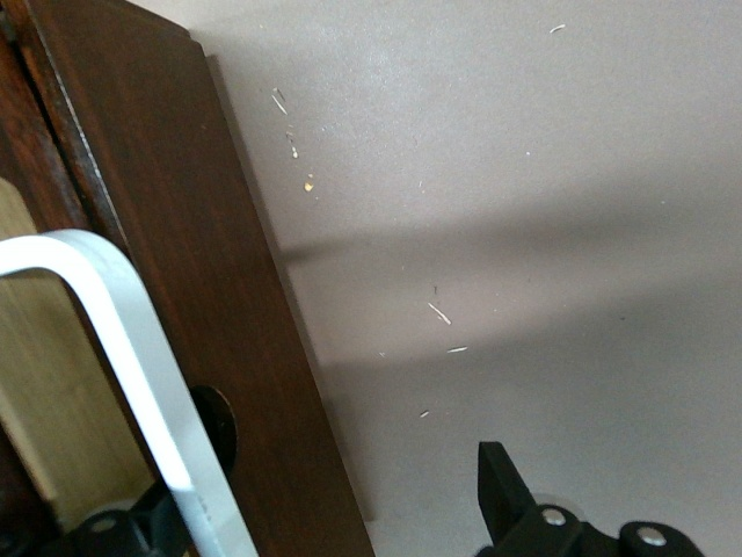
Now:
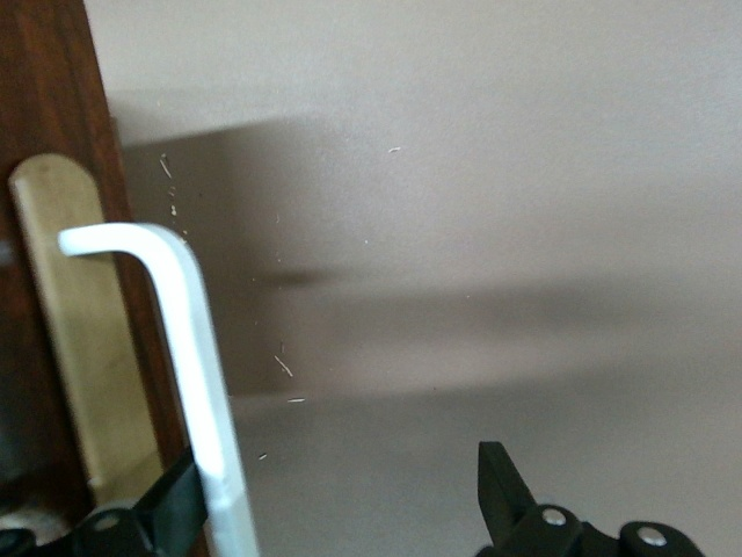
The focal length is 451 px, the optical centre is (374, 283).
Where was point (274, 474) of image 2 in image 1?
[438, 431]
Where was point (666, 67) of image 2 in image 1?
out of view
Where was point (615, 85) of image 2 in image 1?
out of view
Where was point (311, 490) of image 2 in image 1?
hidden
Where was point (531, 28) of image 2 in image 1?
out of view
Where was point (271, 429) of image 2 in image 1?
[431, 384]
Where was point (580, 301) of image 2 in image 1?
out of view
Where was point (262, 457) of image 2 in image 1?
[424, 415]
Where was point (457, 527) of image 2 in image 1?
[657, 472]
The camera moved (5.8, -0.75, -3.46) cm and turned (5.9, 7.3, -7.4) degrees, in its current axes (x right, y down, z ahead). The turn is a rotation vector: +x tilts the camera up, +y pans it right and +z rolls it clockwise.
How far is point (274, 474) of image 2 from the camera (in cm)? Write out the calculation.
Match in image 1: (438, 431)
Lens distortion: small
Without the rotation = (438, 431) rotated by (-5.9, -7.3, 7.4) degrees = (358, 487)
Disparity in x = 358 - 274 = 84 px
Pixels from centre = 358 - 374 = -16 px
Depth = (focal length × move right - pixels from centre × move ahead) / disparity = (451 × 5.8 - (-16) × (-3.46)) / 84 = (2615.8 - 55.36) / 84 = 2560.44 / 84 = 30.5 cm
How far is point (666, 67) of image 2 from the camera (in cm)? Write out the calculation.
Match in image 1: out of view, so can't triangulate
Depth ≈ 23.8 cm
